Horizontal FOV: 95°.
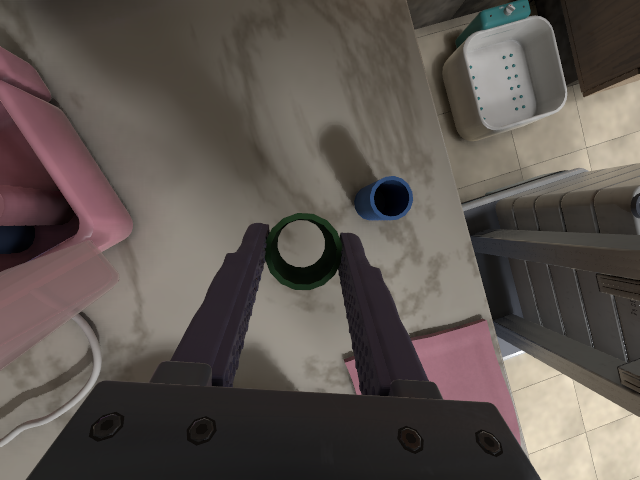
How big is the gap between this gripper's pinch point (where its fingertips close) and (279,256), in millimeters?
37

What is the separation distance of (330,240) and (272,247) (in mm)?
34

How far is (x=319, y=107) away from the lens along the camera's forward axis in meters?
0.275

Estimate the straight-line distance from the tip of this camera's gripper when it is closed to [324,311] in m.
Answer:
0.139

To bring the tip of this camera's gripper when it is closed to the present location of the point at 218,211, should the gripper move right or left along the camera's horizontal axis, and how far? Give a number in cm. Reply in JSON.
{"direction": "left", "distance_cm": 8.5}

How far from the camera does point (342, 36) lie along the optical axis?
27.3 centimetres

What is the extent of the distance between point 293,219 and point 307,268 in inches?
2.41

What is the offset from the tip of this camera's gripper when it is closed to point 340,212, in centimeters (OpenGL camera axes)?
(2.9, 2.7, -11.5)

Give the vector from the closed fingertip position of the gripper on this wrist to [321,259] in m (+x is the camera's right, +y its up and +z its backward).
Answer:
(0.010, -0.013, -0.035)

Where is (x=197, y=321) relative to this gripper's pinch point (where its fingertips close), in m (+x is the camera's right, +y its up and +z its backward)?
(-0.027, -0.023, 0.081)

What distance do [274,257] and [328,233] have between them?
0.109ft

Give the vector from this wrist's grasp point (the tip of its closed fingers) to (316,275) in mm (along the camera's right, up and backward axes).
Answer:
(7, -19, 1)

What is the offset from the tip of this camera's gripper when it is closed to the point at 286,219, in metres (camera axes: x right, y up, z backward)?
(-0.008, 0.011, 0.019)

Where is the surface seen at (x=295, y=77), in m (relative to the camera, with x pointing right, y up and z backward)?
(-0.023, 0.150, -0.272)

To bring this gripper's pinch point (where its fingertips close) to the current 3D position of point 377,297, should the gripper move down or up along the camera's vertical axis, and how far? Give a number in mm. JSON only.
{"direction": "down", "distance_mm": 21}

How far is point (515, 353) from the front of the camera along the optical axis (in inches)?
39.79

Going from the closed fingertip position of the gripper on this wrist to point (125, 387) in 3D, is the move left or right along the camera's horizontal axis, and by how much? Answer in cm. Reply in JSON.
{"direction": "left", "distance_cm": 2.7}

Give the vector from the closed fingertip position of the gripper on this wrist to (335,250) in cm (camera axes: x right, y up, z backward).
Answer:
(1.7, -0.5, 1.3)

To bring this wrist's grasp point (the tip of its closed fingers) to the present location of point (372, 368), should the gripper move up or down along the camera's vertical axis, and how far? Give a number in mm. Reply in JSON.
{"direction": "down", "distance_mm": 36}

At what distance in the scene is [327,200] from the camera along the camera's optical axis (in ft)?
0.923
